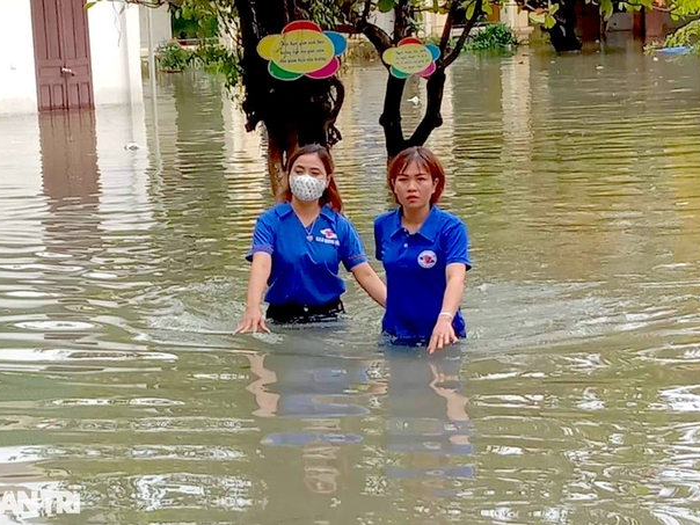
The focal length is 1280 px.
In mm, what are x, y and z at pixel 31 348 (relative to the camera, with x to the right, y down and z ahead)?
(-1676, 452, 6745)

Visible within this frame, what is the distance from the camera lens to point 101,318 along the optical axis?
24.6 feet

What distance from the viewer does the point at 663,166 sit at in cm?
1345

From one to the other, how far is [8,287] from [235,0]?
2.65 meters

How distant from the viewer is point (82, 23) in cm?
2644

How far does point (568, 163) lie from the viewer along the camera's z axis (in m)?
14.1

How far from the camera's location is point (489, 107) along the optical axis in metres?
22.8

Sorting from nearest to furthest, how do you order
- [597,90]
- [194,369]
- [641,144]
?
1. [194,369]
2. [641,144]
3. [597,90]

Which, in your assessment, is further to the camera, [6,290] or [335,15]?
[335,15]

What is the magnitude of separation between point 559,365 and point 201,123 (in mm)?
16330

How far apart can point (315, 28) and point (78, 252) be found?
2.68 meters

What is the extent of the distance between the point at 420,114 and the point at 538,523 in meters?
17.5

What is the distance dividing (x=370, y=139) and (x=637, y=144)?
12.8 feet

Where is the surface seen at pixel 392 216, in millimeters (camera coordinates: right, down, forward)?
(212, -233, 6408)

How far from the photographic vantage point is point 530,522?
415 cm

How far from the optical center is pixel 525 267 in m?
8.78

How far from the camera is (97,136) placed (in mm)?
20451

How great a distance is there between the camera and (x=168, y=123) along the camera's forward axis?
22364 millimetres

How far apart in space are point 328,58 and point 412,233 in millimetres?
2541

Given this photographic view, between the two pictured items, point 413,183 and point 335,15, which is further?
point 335,15

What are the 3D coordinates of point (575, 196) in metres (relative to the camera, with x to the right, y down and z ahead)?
(2.08, -0.61, 11.75)

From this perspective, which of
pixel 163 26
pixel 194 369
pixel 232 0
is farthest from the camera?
pixel 163 26
